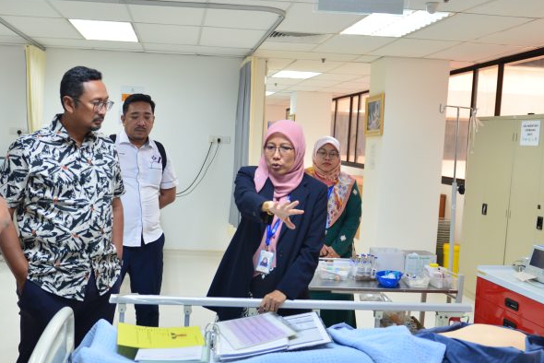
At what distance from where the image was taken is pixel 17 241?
197 cm

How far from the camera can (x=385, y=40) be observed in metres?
5.61

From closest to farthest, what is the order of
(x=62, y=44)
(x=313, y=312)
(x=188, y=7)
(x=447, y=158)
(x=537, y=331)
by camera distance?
(x=313, y=312) < (x=537, y=331) < (x=188, y=7) < (x=62, y=44) < (x=447, y=158)

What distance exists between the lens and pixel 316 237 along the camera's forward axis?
2432 millimetres

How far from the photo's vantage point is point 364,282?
331 cm

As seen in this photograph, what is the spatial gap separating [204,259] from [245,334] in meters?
5.09

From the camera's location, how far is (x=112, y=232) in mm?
2403

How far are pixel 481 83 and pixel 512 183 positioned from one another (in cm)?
259

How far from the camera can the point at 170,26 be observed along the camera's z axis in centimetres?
528

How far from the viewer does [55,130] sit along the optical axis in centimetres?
215

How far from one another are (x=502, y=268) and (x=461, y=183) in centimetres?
332

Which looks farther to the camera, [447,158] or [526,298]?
[447,158]

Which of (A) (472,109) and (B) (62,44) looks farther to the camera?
(B) (62,44)

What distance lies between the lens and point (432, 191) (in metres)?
6.85

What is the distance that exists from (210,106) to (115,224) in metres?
4.94

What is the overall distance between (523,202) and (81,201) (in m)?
4.06

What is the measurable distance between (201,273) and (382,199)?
2403mm

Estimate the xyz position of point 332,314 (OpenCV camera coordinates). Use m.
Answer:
(0.36, 0.82, 3.29)

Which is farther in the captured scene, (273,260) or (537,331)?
(537,331)

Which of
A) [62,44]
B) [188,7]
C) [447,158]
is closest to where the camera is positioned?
[188,7]

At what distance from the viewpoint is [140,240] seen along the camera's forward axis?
325cm

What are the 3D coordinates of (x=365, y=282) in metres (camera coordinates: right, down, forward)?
(0.56, 0.62, 3.31)

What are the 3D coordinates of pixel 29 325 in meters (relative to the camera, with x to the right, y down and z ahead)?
(-0.99, 0.59, 2.04)
